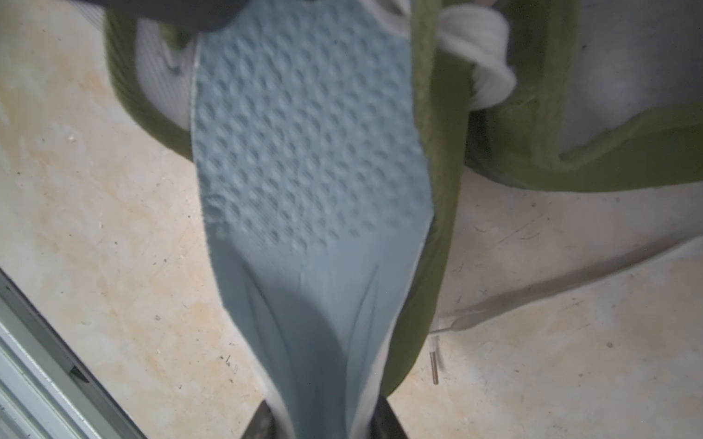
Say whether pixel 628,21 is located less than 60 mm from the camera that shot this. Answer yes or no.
No
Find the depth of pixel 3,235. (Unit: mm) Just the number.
192
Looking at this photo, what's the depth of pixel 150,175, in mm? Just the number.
175
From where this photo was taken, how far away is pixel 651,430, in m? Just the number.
0.180
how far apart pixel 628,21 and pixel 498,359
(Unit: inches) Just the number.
6.1
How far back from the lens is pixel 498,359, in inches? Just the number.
7.1
